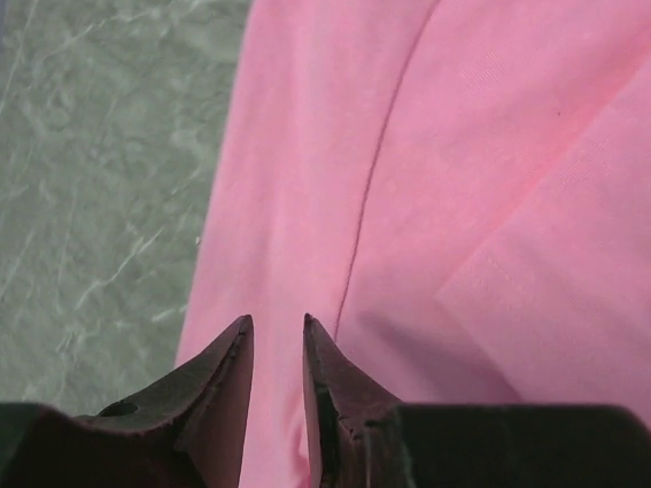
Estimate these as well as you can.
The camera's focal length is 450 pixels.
### Estimate the straight-line distance from the gripper tips to the pink cloth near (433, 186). Give it in cm.
About 7.1cm

